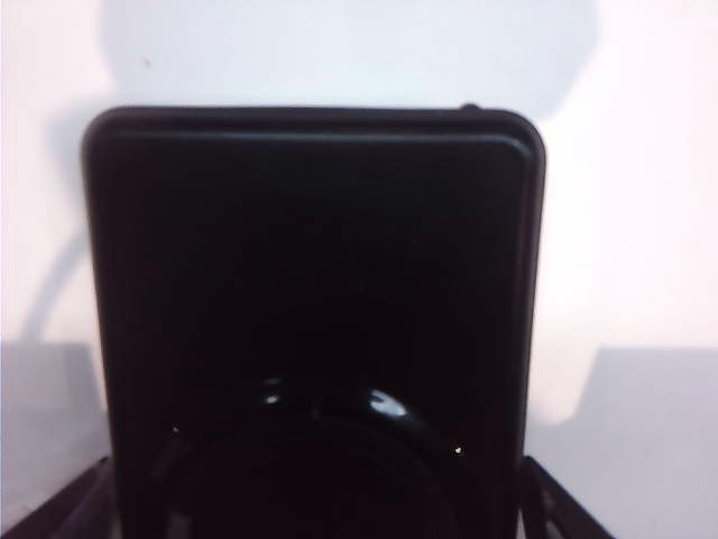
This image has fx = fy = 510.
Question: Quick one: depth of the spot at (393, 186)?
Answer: 74 millimeters

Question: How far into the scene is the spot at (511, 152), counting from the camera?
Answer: 72 millimeters

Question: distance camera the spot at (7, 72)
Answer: 87 millimeters

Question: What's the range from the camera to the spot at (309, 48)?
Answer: 86 millimeters

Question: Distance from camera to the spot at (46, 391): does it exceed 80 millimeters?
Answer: yes

